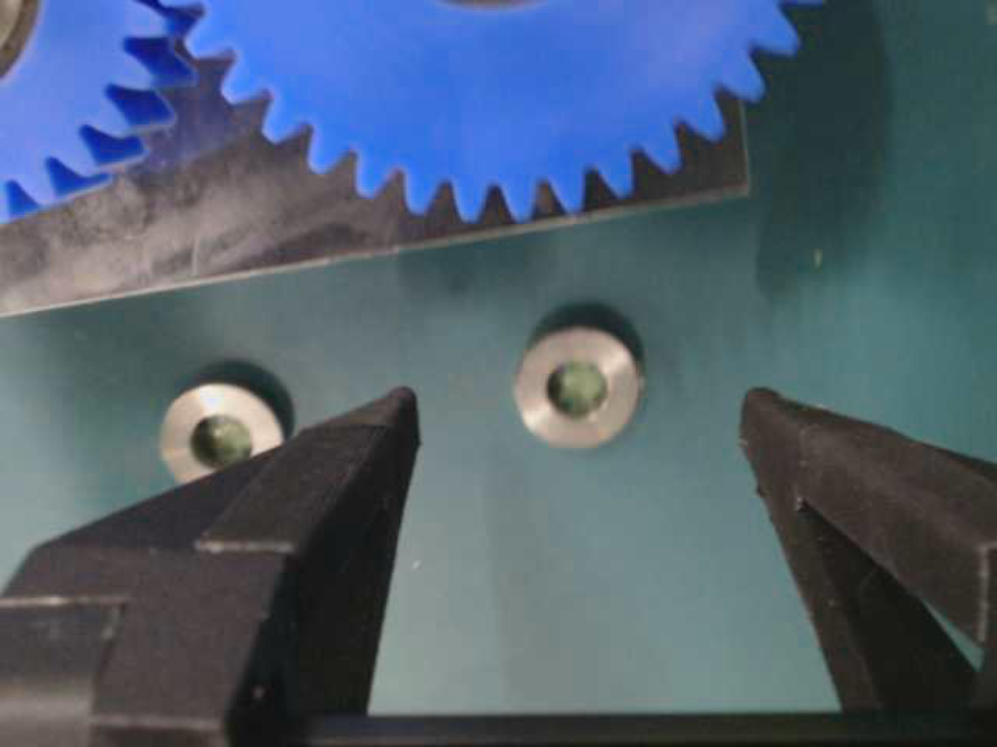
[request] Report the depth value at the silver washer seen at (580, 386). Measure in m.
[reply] 0.205 metres
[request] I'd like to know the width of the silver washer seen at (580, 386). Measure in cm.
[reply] 2.5 centimetres
